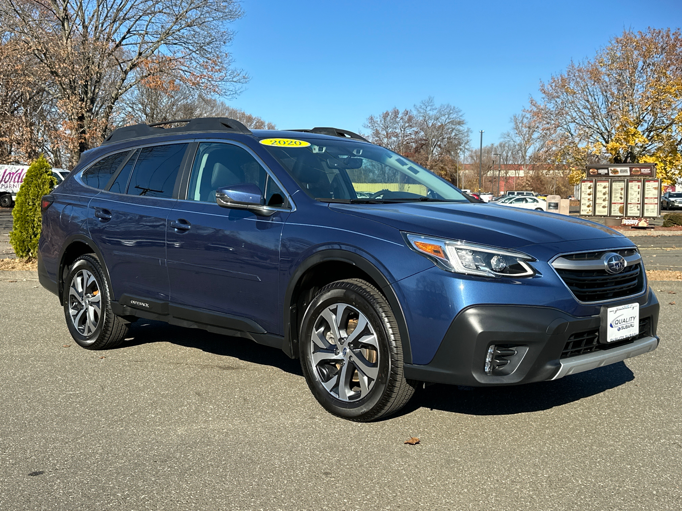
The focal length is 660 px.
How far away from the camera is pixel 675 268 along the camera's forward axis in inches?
462

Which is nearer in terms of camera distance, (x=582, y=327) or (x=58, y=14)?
(x=582, y=327)

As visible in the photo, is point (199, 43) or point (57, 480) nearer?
point (57, 480)

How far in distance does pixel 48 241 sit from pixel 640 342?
17.2ft

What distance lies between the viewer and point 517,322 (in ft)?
11.1

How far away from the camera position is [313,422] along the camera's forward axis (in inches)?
156

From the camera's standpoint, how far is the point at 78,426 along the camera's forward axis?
395 centimetres

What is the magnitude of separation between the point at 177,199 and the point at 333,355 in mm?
1881

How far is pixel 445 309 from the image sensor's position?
3.43 metres

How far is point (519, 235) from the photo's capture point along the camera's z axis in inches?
143

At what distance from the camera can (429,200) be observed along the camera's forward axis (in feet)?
15.5

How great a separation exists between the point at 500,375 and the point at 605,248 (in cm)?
101

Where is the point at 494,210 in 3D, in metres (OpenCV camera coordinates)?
(1.02, -0.30, 4.40)

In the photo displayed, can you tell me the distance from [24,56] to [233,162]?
30174 mm

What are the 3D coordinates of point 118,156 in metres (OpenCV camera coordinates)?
(-1.99, -0.88, 5.92)

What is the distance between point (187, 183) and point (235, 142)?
0.52m

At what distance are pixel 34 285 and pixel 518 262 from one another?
28.0 ft

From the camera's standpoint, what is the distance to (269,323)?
4.34 m

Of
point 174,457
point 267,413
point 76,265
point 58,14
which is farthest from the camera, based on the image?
point 58,14

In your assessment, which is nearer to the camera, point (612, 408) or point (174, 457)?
point (174, 457)

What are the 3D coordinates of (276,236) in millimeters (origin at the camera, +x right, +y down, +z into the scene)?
(-411, -124, 4230)

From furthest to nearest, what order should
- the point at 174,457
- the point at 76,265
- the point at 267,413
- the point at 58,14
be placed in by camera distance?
the point at 58,14 → the point at 76,265 → the point at 267,413 → the point at 174,457

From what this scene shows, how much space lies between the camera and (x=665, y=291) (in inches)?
348
